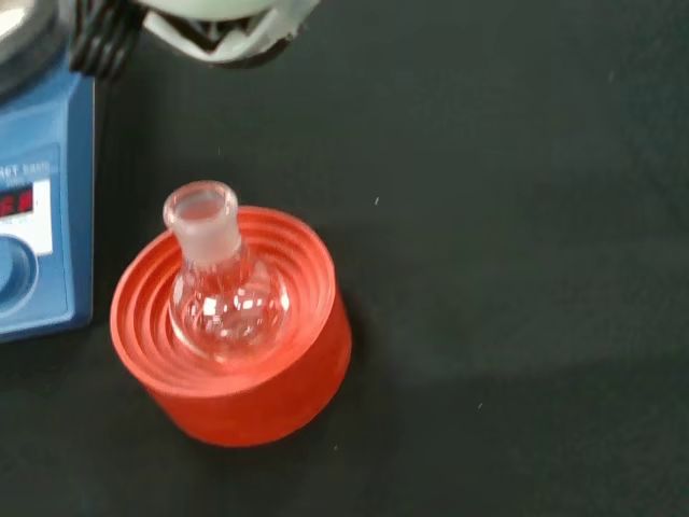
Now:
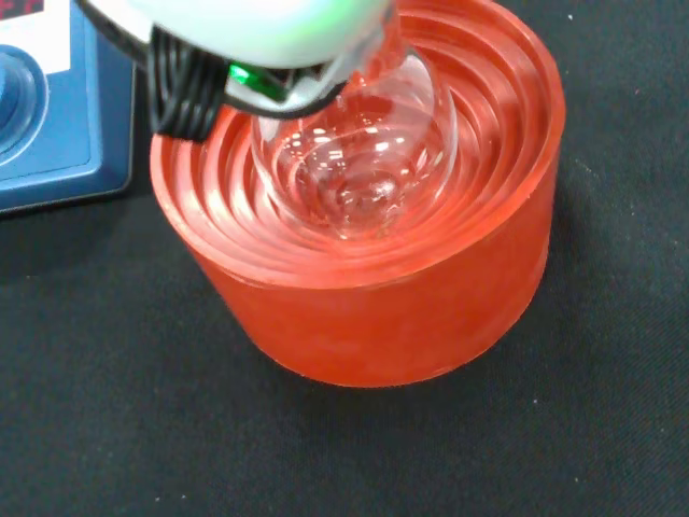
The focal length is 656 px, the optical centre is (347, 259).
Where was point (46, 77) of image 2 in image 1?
[36, 256]
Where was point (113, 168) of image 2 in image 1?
[81, 312]
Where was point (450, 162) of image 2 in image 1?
[284, 313]
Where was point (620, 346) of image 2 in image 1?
[386, 412]
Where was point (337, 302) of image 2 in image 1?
[216, 400]
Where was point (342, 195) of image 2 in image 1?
[224, 336]
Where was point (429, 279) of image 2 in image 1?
[264, 386]
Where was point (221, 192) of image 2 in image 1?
[151, 338]
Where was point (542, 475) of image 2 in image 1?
[338, 490]
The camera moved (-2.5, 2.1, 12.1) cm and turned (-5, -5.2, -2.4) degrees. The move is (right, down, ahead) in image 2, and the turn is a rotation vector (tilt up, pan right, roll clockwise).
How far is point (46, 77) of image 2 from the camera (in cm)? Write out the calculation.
Match in image 1: (36, 256)
Lens distortion: small
With the camera's turn undone = (36, 256) rotated by (5, 5.2, 2.4) degrees = (106, 188)
Disparity in y = 188 - 77 = 111 px
Pixels from centre = 188 - 259 = -71 px
Depth = (focal length * move down - pixels from centre * move ahead) / disparity = (656 * 2.1 - (-71) * 12.1) / 111 = (1377.6 - (-859.1)) / 111 = 2236.7 / 111 = 20.2 cm
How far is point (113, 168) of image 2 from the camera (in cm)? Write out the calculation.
Match in image 1: (81, 312)
Lens distortion: small
With the camera's turn undone = (81, 312) rotated by (5, 5.2, 2.4) degrees = (148, 244)
Disparity in y = 244 - 168 = 76 px
Pixels from centre = 244 - 259 = -15 px
Depth = (focal length * move down - pixels from centre * move ahead) / disparity = (656 * 2.1 - (-15) * 12.1) / 76 = (1377.6 - (-181.5)) / 76 = 1559.1 / 76 = 20.5 cm
